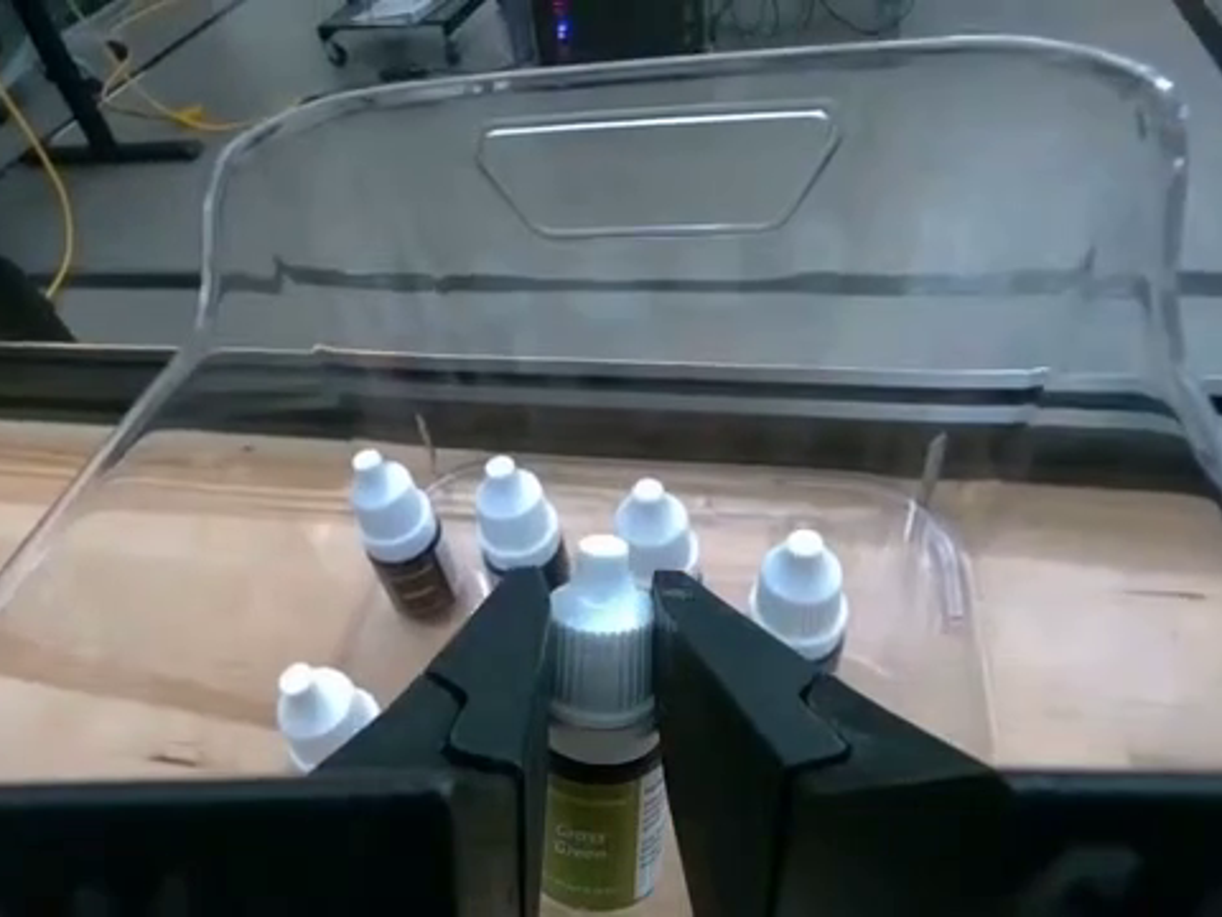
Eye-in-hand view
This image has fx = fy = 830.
Tell me the width of the small bottle at pixel (400, 531) in the real world. A rough figure will do.

Around 2 cm

